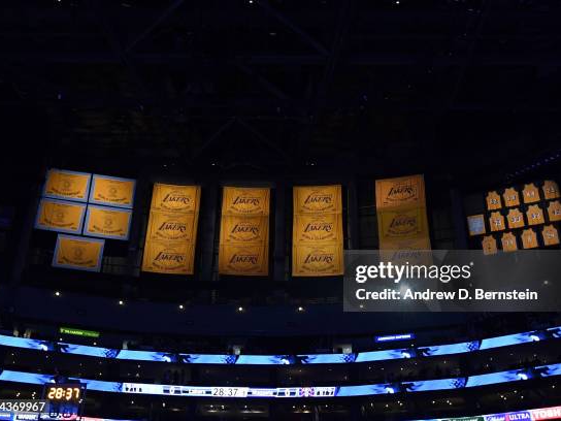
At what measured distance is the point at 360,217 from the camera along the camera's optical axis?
110 ft

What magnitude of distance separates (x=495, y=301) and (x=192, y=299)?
57.6 ft

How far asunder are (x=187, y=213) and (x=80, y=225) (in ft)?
19.7

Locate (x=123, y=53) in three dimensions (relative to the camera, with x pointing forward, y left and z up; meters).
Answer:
(22.03, 6.64, 6.64)

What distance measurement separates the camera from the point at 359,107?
25113 millimetres

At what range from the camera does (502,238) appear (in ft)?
94.8

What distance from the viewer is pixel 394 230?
29.4 metres

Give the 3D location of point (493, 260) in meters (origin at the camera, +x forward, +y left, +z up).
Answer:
(28.98, -11.93, -2.80)

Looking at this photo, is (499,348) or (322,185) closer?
(499,348)

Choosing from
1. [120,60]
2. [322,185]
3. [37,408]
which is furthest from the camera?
[322,185]

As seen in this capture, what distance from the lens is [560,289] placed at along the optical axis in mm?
27185

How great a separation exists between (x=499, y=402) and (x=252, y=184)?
19050 millimetres

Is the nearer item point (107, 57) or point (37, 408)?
point (37, 408)

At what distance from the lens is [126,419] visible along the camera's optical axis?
2746cm

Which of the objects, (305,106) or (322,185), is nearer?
(305,106)

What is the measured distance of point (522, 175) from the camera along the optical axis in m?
29.2

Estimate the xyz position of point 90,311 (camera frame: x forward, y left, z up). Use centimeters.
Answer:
(3038, 1106, -585)

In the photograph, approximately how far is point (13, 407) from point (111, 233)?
1349 cm

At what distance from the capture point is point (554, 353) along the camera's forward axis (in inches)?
1054

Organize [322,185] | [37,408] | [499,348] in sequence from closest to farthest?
[37,408], [499,348], [322,185]

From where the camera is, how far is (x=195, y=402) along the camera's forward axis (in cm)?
2912

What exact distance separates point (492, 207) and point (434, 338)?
26.9 ft

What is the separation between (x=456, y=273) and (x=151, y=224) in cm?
1809
